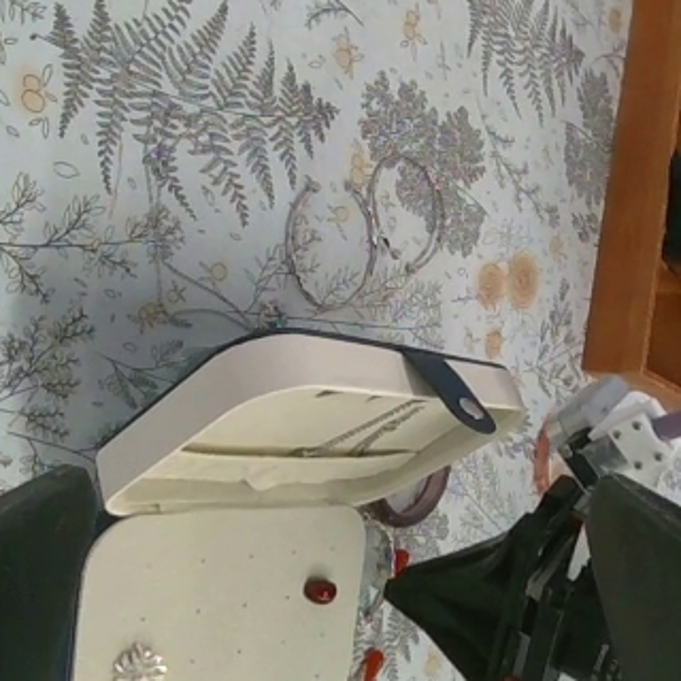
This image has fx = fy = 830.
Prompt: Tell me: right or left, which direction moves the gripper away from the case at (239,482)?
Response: right

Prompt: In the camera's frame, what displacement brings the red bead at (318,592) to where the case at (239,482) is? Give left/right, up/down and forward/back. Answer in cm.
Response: left 3.2 centimetres, up 5.5 centimetres, back 3.2 centimetres

